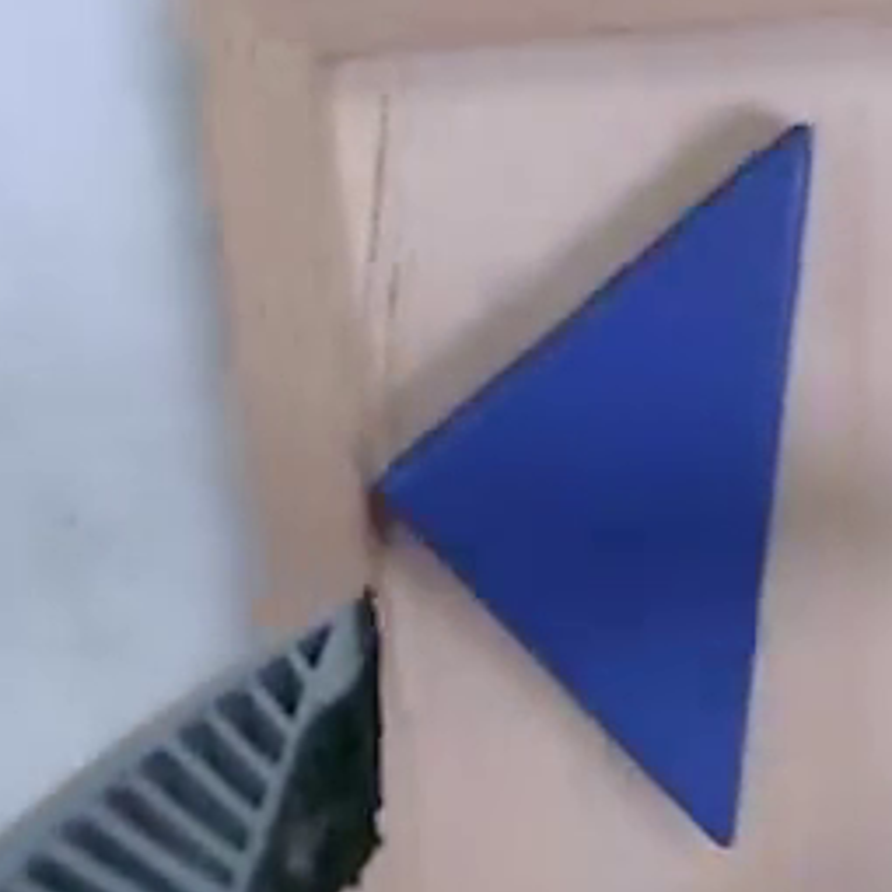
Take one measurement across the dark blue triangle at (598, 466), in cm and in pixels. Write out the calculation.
True size ~ 3.5 cm
Endpoints: (411, 445), (773, 487)
Size in pixels = sqrt((773 - 411)**2 + (487 - 445)**2) = 364 px
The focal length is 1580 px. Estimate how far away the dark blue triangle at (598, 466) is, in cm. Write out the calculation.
Distance = focal length * true size / size in pixels = 1580 * 3.5 / 364 = 15.2 cm
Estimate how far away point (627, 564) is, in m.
0.155
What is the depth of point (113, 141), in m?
0.148
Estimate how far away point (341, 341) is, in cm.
15.2
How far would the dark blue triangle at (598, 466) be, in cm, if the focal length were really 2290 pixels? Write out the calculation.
Distance = focal length * true size / size in pixels = 2290 * 3.5 / 364 = 22.0 cm
